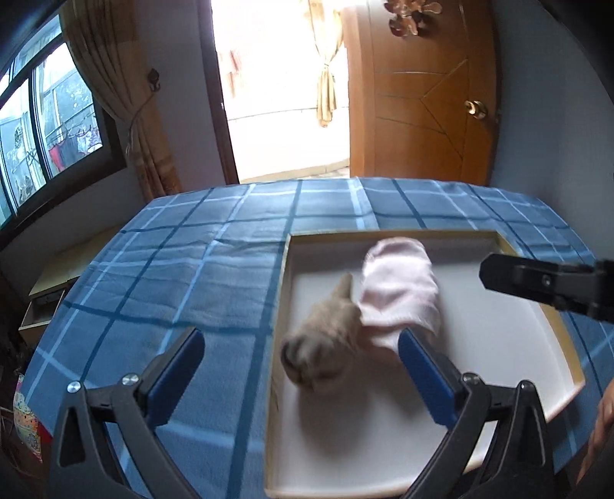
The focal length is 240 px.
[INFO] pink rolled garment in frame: yes
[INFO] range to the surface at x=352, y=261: 27.5 cm
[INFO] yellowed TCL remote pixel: yellowed TCL remote not found
